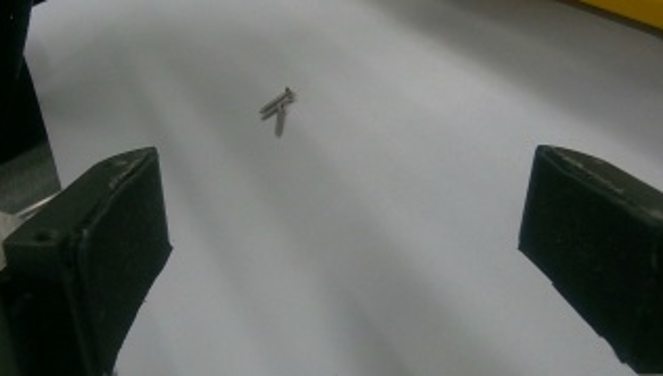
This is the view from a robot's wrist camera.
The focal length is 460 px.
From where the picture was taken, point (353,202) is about 22.6 centimetres away.
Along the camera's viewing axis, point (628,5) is 27.0 centimetres out.
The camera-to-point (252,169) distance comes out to 25.5 centimetres.
